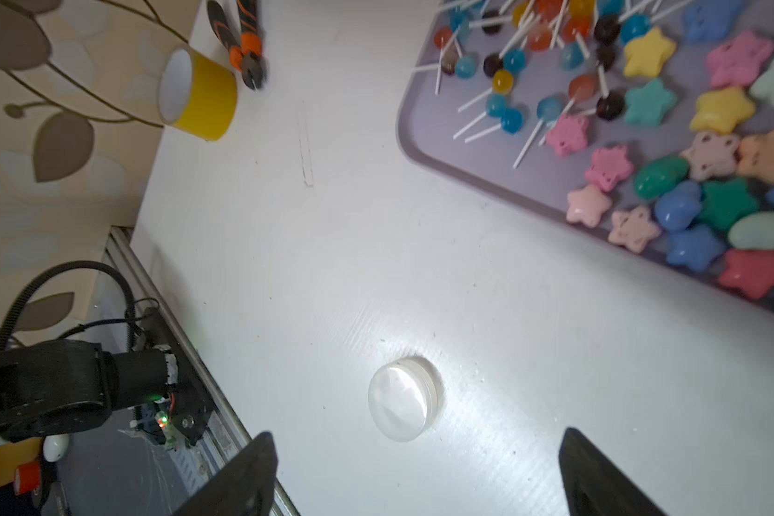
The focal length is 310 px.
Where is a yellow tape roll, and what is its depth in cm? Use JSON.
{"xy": [196, 89], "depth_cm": 35.6}
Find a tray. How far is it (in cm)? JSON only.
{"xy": [537, 184], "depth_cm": 20.1}
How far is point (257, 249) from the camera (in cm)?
35.0
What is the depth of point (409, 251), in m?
0.252
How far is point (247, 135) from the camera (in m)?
0.369
